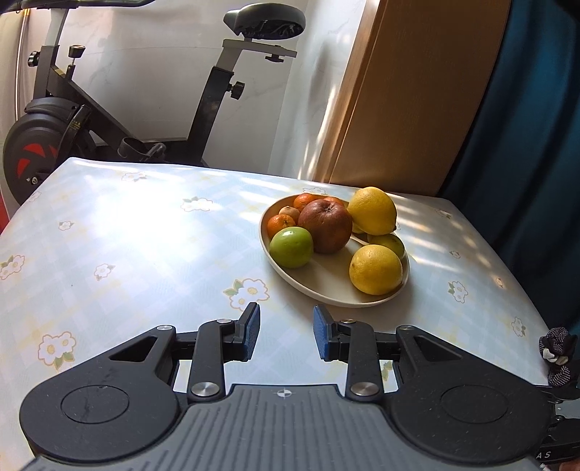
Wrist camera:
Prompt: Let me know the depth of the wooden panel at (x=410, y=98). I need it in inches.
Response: about 16.9 inches

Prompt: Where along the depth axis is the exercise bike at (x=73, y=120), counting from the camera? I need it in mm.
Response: about 551 millimeters

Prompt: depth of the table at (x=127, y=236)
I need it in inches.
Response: about 11.6 inches

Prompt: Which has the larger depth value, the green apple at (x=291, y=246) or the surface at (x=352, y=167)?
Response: the surface at (x=352, y=167)

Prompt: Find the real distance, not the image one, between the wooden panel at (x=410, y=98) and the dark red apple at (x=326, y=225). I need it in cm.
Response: about 34.9 centimeters

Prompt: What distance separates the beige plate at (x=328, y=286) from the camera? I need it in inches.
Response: about 11.9 inches

